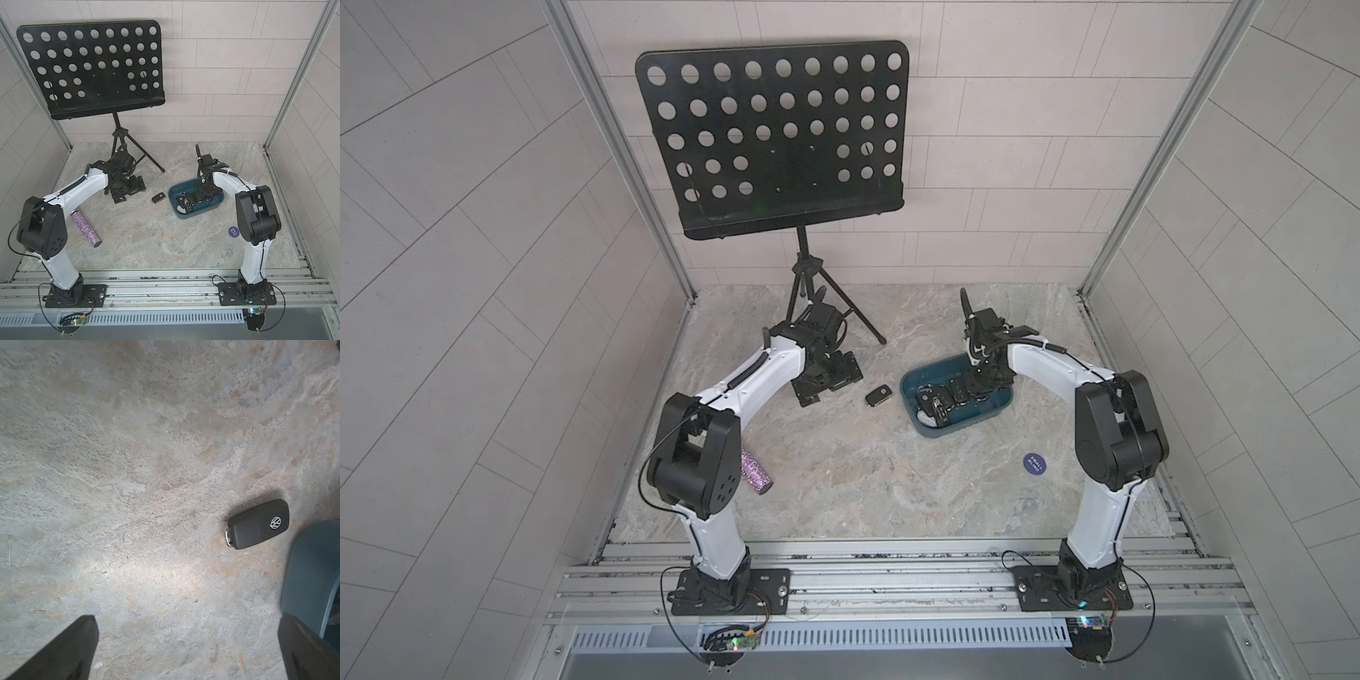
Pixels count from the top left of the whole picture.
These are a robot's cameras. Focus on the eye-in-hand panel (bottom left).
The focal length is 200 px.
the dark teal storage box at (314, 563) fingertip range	6.1 inches
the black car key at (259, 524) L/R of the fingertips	right
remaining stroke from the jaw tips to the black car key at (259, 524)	3.9 inches
